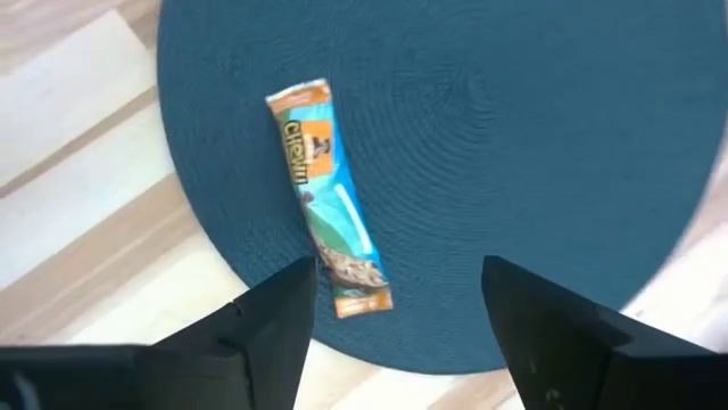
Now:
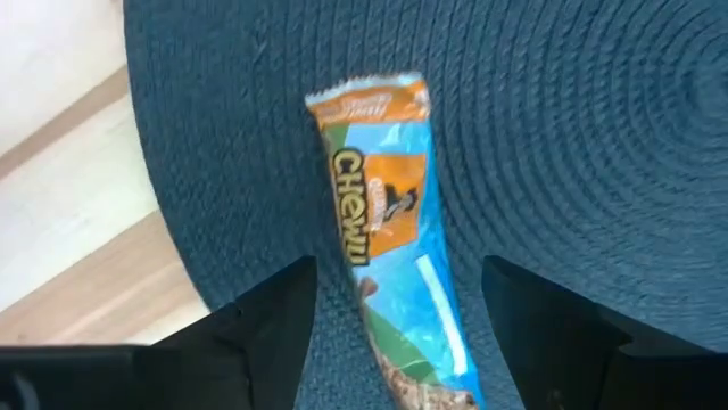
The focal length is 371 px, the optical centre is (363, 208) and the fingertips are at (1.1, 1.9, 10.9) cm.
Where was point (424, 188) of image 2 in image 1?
[334, 140]
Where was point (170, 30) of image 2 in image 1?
[183, 66]
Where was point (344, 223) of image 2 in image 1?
[291, 162]
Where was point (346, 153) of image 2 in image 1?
[291, 123]
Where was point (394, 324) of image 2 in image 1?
[327, 220]
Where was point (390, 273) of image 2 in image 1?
[321, 192]
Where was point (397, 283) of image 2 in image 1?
[325, 196]
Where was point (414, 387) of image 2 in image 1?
[340, 258]
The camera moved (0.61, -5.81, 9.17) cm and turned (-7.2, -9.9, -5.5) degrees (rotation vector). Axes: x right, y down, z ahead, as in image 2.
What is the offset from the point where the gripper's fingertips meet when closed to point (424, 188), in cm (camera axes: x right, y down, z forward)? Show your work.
In image 1: (334, 140)
Lens distortion: small
With the camera's turn undone = (334, 140) rotated by (7.2, 9.9, 5.5) degrees = (408, 91)
Shift in y = 91 − 188 = -97 px
Pixels from centre = 91 − 208 = -117 px
Depth = (focal length × move down − pixels from centre × move ahead) ÷ shift = (371 × (-5.81) − (-117) × 9.17) ÷ (-97) = (-2155.51 − (-1072.89)) ÷ (-97) = -1082.62 ÷ (-97) = 11.2 cm
Right of the camera = (x − centre x) × depth ÷ focal length = (424 − 363) × 11.2 ÷ 371 = 1.8 cm
Down from the camera = (y − centre y) × depth ÷ focal length = (188 − 208) × 11.2 ÷ 371 = -0.6 cm
From the fingertips = (right, down, depth) − fingertips = (1.8, -0.6, 11.2) − (1.1, 1.9, 10.9) = (0.7, -2.5, 0.3) cm
Is that point where the fingertips would close? no
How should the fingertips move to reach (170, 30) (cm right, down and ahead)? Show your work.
In image 1: (183, 66)
Lens distortion: small
With the camera's turn undone = (183, 66) rotated by (7.2, 9.9, 5.5) degrees = (265, 7)
Shift in x = 265 − 170 = 95 px
Pixels from centre = 265 − 363 = -98 px
Depth = (focal length × move right − pixels from centre × move ahead) ÷ shift = (371 × 0.61 − (-98) × 9.17) ÷ 95 = (226.31 − (-898.66)) ÷ 95 = 1124.97 ÷ 95 = 11.8 cm
Right of the camera = (x − centre x) × depth ÷ focal length = (170 − 363) × 11.8 ÷ 371 = -6.1 cm
Down from the camera = (y − centre y) × depth ÷ focal length = (30 − 208) × 11.8 ÷ 371 = -5.7 cm
From the fingertips = (right, down, depth) − fingertips = (-6.1, -5.7, 11.8) − (1.1, 1.9, 10.9) = (-7.2, -7.6, 0.9) cm
Is that point where the fingertips would close? no
